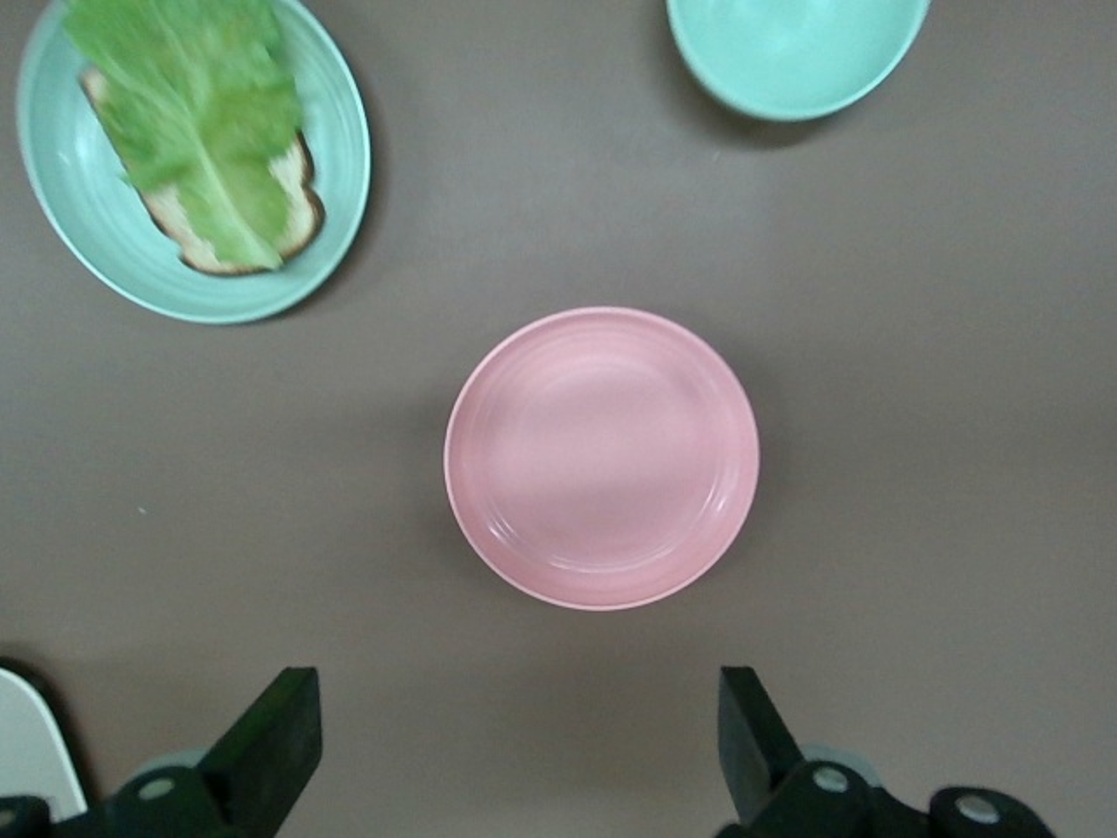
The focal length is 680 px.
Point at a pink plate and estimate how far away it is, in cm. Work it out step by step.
Location: (601, 458)
Edge pixels: (444, 459), (760, 459)
Apparent span = 760 - 444 = 316 px
True span ≈ 19.9 cm
Distance from the camera = focal length * true span / apparent span = 680 * 19.9 / 316 = 42.8 cm
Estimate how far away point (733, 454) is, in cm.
43.1
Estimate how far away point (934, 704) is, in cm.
48.6
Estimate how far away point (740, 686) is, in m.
0.137
